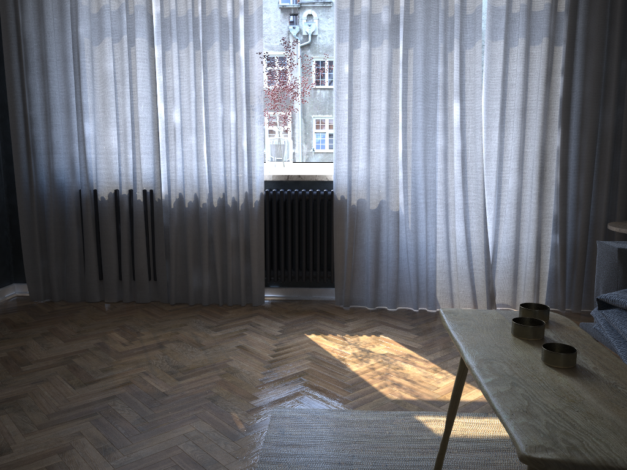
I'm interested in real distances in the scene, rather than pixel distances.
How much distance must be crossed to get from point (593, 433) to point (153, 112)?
311 cm

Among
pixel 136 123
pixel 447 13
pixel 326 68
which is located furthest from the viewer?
pixel 326 68

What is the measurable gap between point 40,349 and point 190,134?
1494mm

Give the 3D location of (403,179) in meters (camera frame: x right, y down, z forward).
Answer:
(0.55, -0.39, 3.29)

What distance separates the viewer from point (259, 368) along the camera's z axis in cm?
247

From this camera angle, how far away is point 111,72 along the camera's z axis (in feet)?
11.1

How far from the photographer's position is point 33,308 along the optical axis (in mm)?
3447

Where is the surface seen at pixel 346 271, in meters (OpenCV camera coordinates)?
(0.21, 0.17, 3.40)

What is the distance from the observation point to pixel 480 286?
10.9ft

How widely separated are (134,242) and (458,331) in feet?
8.73

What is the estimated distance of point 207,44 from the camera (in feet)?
10.6

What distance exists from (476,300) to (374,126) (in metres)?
1.23

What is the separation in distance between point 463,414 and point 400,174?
1.69 m

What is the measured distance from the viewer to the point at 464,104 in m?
3.19

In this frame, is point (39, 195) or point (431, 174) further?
point (39, 195)

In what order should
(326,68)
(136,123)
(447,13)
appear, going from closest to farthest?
(447,13) < (136,123) < (326,68)

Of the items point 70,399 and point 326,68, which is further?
point 326,68

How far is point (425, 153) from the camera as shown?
3.26 m

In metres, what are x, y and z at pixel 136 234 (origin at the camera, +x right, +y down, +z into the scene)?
(-1.13, -0.06, 3.46)

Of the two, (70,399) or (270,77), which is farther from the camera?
(270,77)

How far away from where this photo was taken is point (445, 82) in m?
3.18

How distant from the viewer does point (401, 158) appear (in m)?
3.31

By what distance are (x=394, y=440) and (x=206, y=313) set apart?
1.77 m
